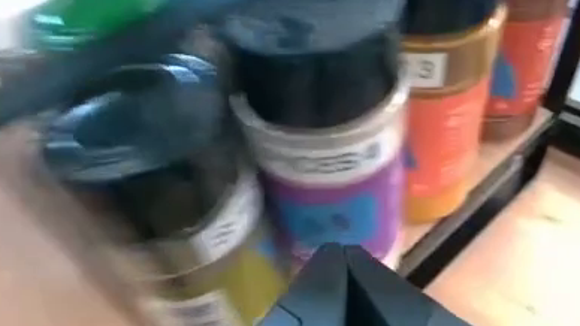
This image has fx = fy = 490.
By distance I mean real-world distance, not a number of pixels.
The distance from point [126, 319] to point [329, 310] is 20.0 cm.
Of the two, point [216, 96] and point [511, 54], the one nearest the camera is point [216, 96].
Point [298, 102] is at a depth of 11.2 cm.
Point [488, 290] lies at roughly 22.4 cm from the camera.
Along the camera's viewing axis, point [329, 310] is 7.2 cm out.
The distance from point [216, 96] to point [298, 102] is 1.9 cm.
Measured from the camera, point [126, 319] is 24.2 cm away.
The scene depth at point [68, 299] is 25.5 cm.
